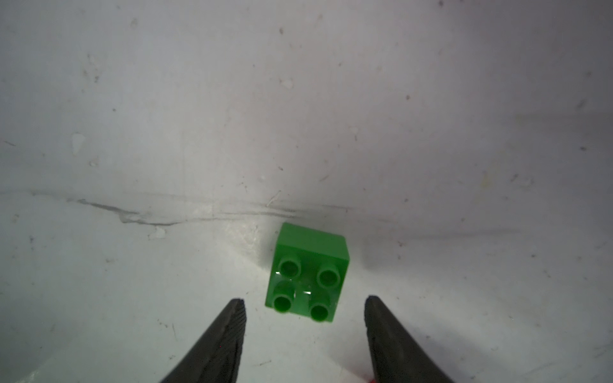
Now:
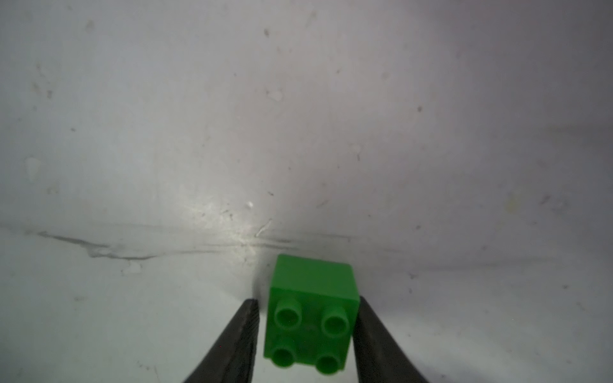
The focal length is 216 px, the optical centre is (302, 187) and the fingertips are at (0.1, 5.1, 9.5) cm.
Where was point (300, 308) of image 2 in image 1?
[300, 262]
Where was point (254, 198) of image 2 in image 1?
[266, 172]
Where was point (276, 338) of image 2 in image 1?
[278, 286]
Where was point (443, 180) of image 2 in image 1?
[428, 159]
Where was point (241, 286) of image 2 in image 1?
[251, 250]
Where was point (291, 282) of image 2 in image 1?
[294, 242]
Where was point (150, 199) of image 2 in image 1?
[177, 172]
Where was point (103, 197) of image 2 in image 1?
[136, 169]
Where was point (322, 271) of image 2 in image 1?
[323, 235]
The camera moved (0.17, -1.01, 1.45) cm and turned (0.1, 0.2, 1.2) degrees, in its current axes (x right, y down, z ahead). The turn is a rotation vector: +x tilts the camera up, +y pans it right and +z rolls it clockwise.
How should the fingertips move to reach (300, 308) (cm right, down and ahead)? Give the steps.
In image 1: (300, 262)
Lens distortion: small
With the camera's turn undone = (300, 262) rotated by (-0.1, -0.2, -1.2) degrees = (301, 262)
Shift in y = 262 - 308 = -46 px
Pixels from centre = 262 - 187 = 75 px
Depth = (focal length * move down - pixels from centre * move ahead) / shift = (216 * (-1.01) - 75 * 1.45) / (-46) = (-218.16 - 108.75) / (-46) = -326.91 / (-46) = 7.1 cm
Right of the camera: about -0.1 cm
Down from the camera: about 3.7 cm
Offset = (right, down, depth) - fingertips = (-0.1, 3.7, 7.1) - (0.1, 5.1, 9.5) = (-0.2, -1.4, -2.4) cm
Is that point where the fingertips would close? no
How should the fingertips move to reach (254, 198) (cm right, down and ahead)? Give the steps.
In image 1: (266, 172)
Lens distortion: small, but non-square pixels can throw off triangulation
Estimated depth: about 8.7 cm
Right of the camera = (x - centre x) * depth / focal length = (254 - 302) * 8.7 / 216 = -1.9 cm
Down from the camera = (y - centre y) * depth / focal length = (198 - 187) * 8.7 / 216 = 0.4 cm
Offset = (right, down, depth) - fingertips = (-1.9, 0.4, 8.7) - (0.1, 5.1, 9.5) = (-2.0, -4.7, -0.8) cm
Is that point where the fingertips would close? no
